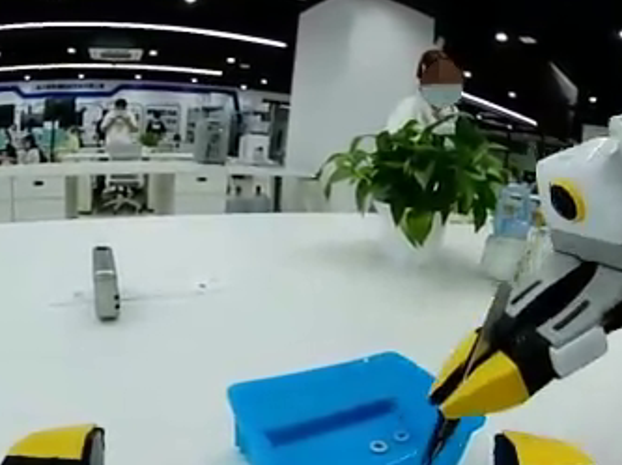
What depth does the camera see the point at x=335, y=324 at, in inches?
20.5 in.

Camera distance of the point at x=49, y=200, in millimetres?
Estimated at 2135 mm.

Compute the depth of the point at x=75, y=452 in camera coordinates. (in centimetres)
The camera is 7.7 cm from the point at x=75, y=452.

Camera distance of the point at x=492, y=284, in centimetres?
The camera is 74.5 cm from the point at x=492, y=284.

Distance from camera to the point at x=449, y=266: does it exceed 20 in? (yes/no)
yes

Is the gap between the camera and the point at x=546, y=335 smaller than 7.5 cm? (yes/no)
no

